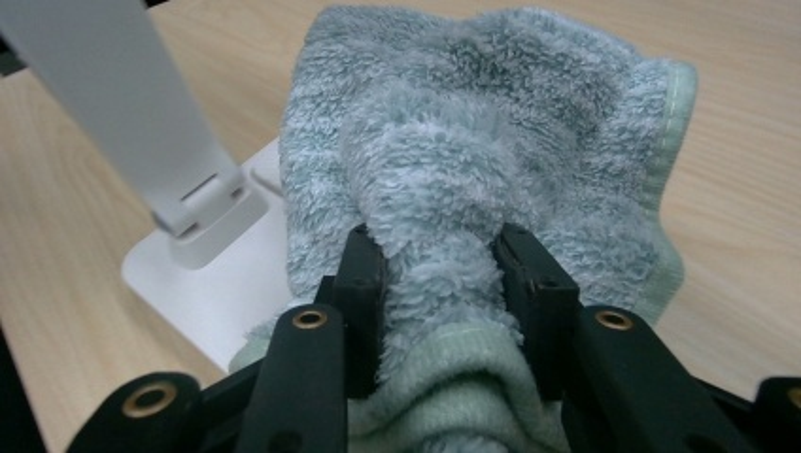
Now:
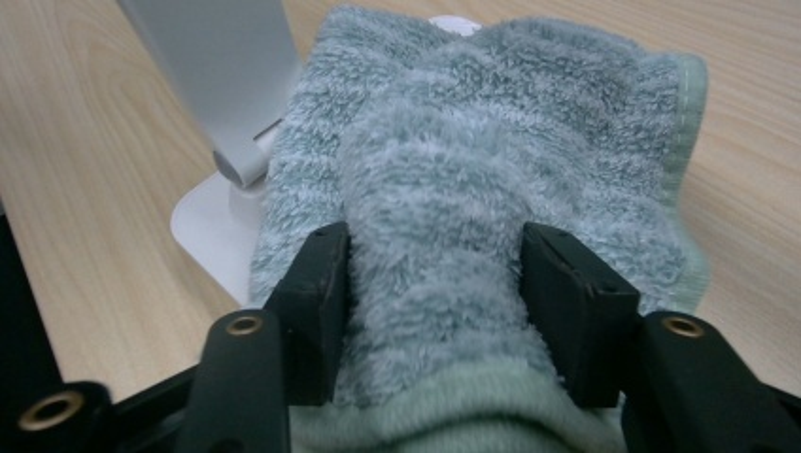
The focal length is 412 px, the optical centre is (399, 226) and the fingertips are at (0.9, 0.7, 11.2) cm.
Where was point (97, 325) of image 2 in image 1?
[61, 358]
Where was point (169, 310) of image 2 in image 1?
[121, 341]
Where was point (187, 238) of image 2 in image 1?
[137, 281]
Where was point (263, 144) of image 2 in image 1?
[190, 202]
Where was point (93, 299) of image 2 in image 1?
[58, 337]
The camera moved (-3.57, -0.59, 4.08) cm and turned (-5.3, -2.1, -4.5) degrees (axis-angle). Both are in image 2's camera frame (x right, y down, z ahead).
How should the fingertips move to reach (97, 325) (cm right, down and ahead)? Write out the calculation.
In image 1: (61, 358)
Lens distortion: small
Without the rotation = (61, 358) rotated by (5.3, 2.1, 4.5) degrees = (85, 289)
Shift in y = 289 - 325 = -36 px
Pixels from centre = 289 - 226 = 63 px
Depth = (focal length * move down - pixels from centre * move ahead) / shift = (412 * (-0.59) - 63 * 4.08) / (-36) = (-243.08 - 257.04) / (-36) = -500.12 / (-36) = 13.9 cm
Right of the camera = (x - centre x) * depth / focal length = (97 - 399) * 13.9 / 412 = -10.2 cm
Down from the camera = (y - centre y) * depth / focal length = (325 - 226) * 13.9 / 412 = 3.3 cm
Offset = (right, down, depth) - fingertips = (-10.2, 3.3, 13.9) - (0.9, 0.7, 11.2) = (-11.1, 2.6, 2.7) cm
Would closing now pinch that exact spot? no
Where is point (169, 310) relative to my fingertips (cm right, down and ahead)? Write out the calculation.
In image 1: (121, 341)
Lens distortion: small
Without the rotation = (121, 341) rotated by (5.3, 2.1, 4.5) degrees = (141, 278)
Shift in y = 278 - 310 = -32 px
Pixels from centre = 278 - 226 = 52 px
Depth = (focal length * move down - pixels from centre * move ahead) / shift = (412 * (-0.59) - 52 * 4.08) / (-32) = (-243.08 - 212.16) / (-32) = -455.24 / (-32) = 14.2 cm
Right of the camera = (x - centre x) * depth / focal length = (169 - 399) * 14.2 / 412 = -7.9 cm
Down from the camera = (y - centre y) * depth / focal length = (310 - 226) * 14.2 / 412 = 2.9 cm
Offset = (right, down, depth) - fingertips = (-7.9, 2.9, 14.2) - (0.9, 0.7, 11.2) = (-8.8, 2.2, 3.0) cm
Would closing now pinch that exact spot? no
